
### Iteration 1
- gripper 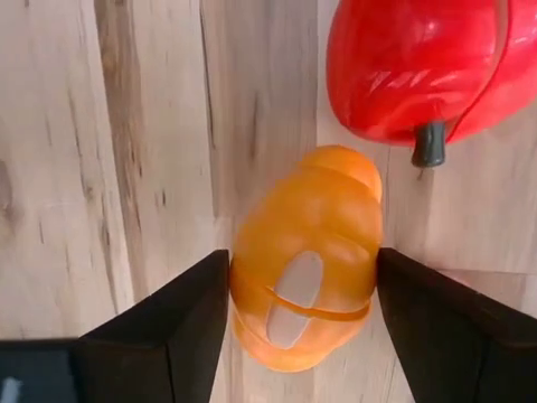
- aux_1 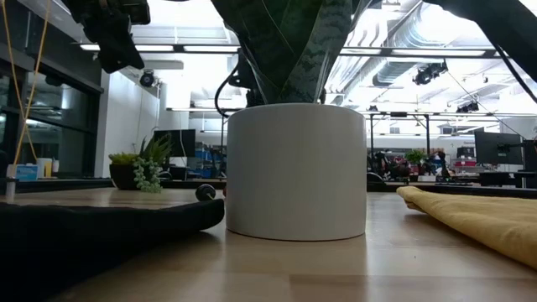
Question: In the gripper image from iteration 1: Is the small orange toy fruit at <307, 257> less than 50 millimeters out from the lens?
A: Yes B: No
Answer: B: No


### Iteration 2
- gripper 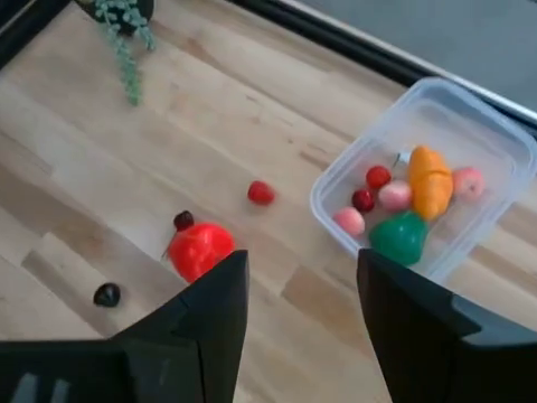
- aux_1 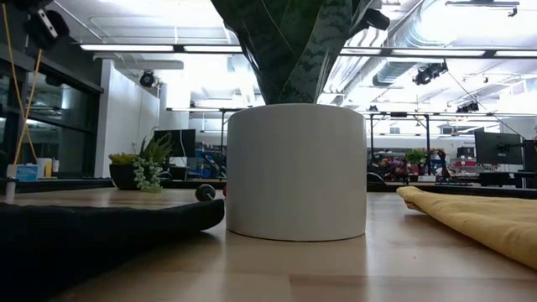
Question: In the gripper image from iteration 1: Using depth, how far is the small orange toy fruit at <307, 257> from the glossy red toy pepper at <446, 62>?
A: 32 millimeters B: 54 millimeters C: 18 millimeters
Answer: B: 54 millimeters

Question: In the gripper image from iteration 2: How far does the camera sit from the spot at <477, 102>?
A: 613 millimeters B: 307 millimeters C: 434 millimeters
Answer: B: 307 millimeters

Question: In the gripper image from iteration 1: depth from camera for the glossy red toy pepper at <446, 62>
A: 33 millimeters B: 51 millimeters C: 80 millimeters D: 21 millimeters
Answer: C: 80 millimeters

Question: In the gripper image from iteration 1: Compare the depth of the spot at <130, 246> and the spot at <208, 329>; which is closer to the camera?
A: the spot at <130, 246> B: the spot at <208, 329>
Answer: B: the spot at <208, 329>

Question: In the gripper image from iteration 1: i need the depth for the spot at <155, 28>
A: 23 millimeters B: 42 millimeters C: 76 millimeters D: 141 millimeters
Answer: D: 141 millimeters

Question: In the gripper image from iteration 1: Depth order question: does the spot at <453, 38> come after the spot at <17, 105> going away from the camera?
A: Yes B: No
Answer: B: No

